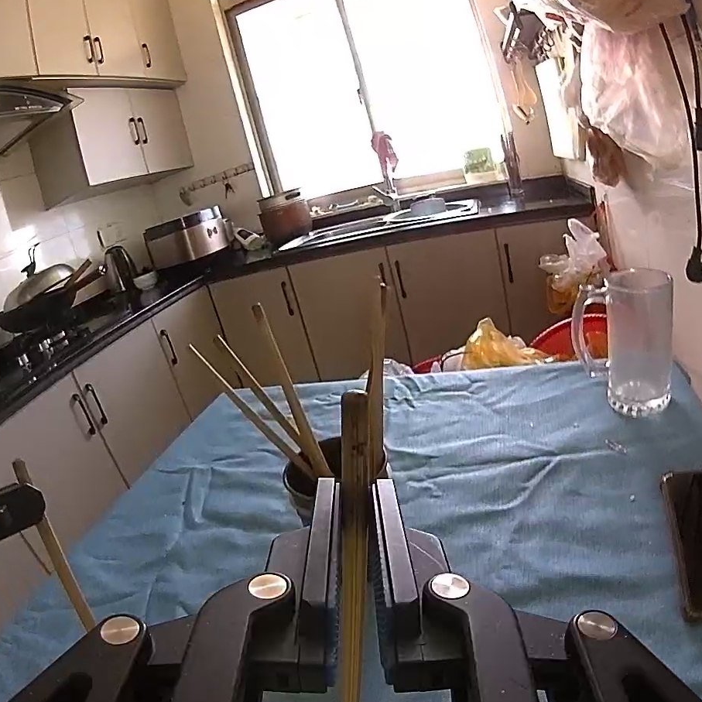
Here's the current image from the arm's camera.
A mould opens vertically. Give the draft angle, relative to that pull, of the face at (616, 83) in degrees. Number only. 3
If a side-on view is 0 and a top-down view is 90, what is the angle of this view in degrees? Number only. 21
